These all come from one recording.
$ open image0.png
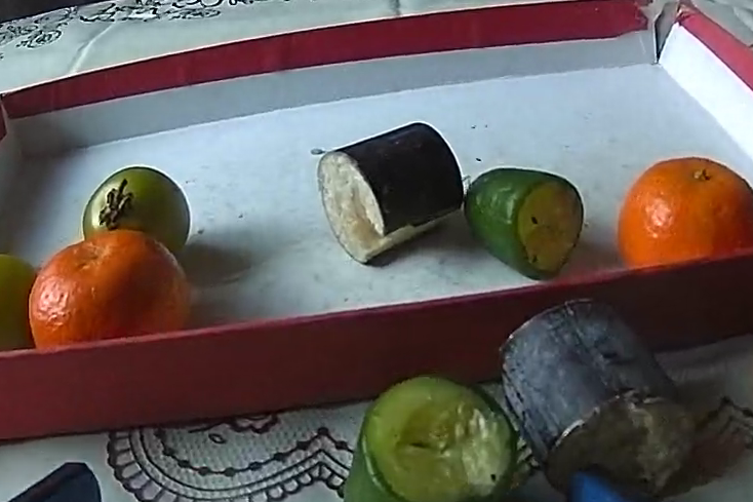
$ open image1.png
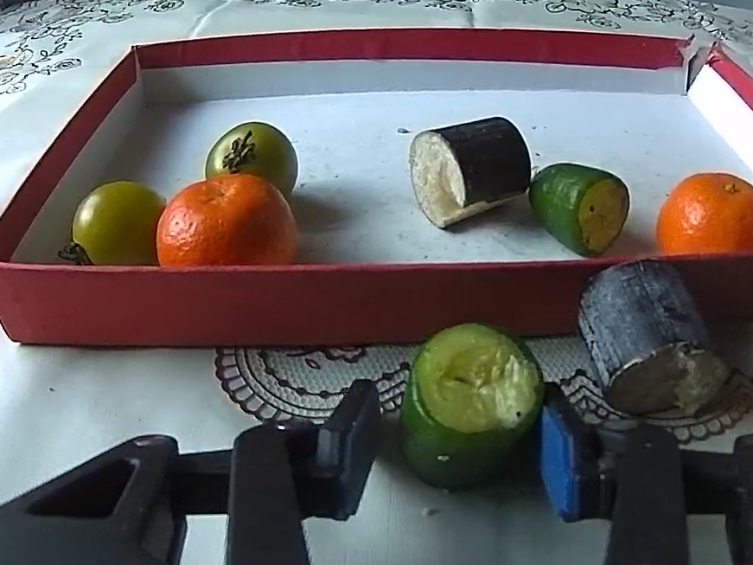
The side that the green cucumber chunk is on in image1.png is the right.
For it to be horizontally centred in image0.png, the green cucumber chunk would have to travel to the left.
